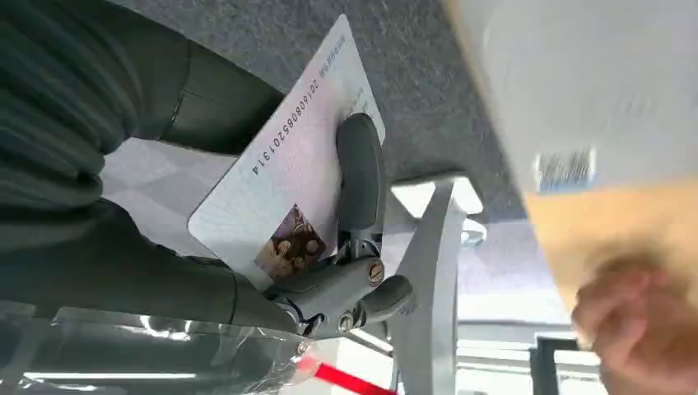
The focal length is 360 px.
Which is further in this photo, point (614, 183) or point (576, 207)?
point (576, 207)

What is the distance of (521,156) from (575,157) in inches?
0.78

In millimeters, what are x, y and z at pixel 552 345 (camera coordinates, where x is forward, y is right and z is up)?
(3027, 1739, -1246)

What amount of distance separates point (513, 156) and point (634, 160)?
44 millimetres

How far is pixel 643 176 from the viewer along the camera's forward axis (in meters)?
0.14

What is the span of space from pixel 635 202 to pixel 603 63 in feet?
0.47

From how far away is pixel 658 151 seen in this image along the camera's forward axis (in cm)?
13.0

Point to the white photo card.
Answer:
(289, 185)

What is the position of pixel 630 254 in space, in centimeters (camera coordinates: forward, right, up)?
(25.4, 20.2, -3.9)

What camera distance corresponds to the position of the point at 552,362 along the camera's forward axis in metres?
2.94

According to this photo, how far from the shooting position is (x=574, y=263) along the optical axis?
0.915 ft

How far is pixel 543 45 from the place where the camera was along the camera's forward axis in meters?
0.11

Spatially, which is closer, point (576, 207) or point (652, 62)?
point (652, 62)

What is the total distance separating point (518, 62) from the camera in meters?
0.11

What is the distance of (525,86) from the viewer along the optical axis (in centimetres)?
11.8

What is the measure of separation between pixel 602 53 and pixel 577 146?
4.0cm

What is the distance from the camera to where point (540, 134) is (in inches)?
5.26

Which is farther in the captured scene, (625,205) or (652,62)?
(625,205)
